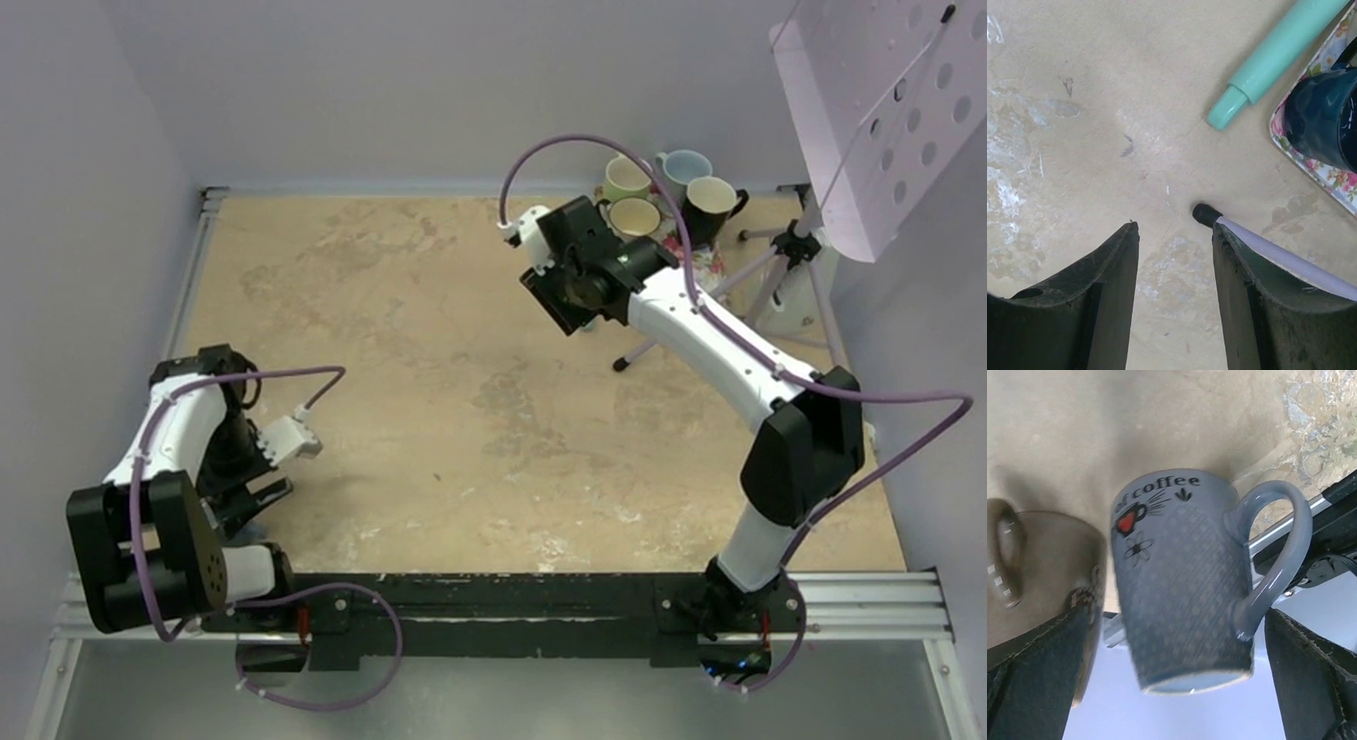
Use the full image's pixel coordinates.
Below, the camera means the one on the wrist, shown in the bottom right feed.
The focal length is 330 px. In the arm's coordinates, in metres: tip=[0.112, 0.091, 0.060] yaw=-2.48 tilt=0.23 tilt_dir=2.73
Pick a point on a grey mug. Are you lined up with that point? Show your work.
Grey mug: pixel (1182, 593)
Spot straight below the gripper: (1176, 612)
Offset right in the image ≈ 0.003 m
Offset up in the image ≈ 0.025 m
Image right, in the arm's axes = (cos(yaw), sin(yaw)) = (cos(-2.48), sin(-2.48)) = (-0.789, -0.614)
Image up, in the arm's axes = (-sin(yaw), cos(yaw)) = (0.614, -0.789)
Move = offset right · image right + offset up · image up = 0.003 · (-0.789, -0.614) + 0.025 · (0.614, -0.789) = (0.013, -0.022) m
Target = tip + move = (0.112, 0.091) + (0.013, -0.022) = (0.125, 0.069) m
Distance to move = √(0.013² + (-0.022)²) = 0.026 m
Lined up (within 0.02 m)? 0.026 ≥ 0.02, so no
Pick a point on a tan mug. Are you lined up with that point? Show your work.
Tan mug: pixel (1035, 579)
Spot straight below the gripper: (1176, 612)
Offset right in the image ≈ -0.060 m
Offset up in the image ≈ 0.009 m
Image right, in the arm's axes = (cos(yaw), sin(yaw)) = (cos(-2.48), sin(-2.48)) = (-0.789, -0.614)
Image up, in the arm's axes = (-sin(yaw), cos(yaw)) = (0.614, -0.789)
Move = offset right · image right + offset up · image up = -0.060 · (-0.789, -0.614) + 0.009 · (0.614, -0.789) = (0.053, 0.030) m
Target = tip + move = (0.112, 0.091) + (0.053, 0.030) = (0.165, 0.121) m
Distance to move = √(0.053² + 0.030²) = 0.061 m
Lined up (within 0.02 m)? 0.061 ≥ 0.02, so no
